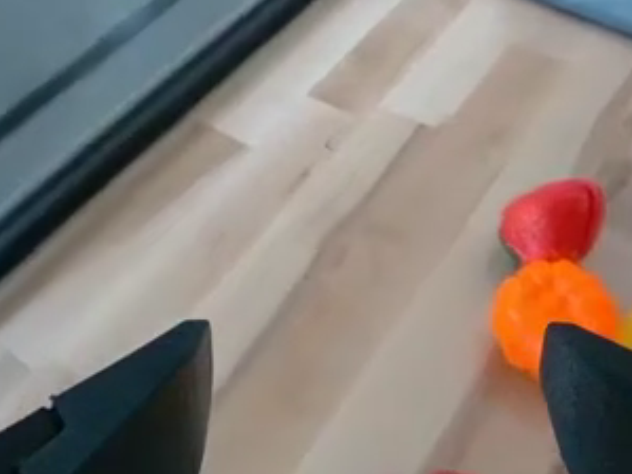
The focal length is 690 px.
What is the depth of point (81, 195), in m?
0.382
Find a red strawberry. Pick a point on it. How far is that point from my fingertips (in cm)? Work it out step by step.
Where the fingertips would meet: at (379, 351), depth: about 11.0 cm
Red strawberry: at (552, 216), depth: about 31.3 cm
Ahead = object depth - fingertip depth = 31.3 - 11.0 = 20.3 cm
Right of the fingertips: about 9.8 cm
Down from the fingertips: about -2.6 cm
Straight-line distance = sqrt(ahead^2 + right^2 + down^2) = sqrt(20.3^2 + 9.8^2 + (-2.6)^2) = 22.7 cm
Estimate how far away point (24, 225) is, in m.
0.359
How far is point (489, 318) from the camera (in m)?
0.326
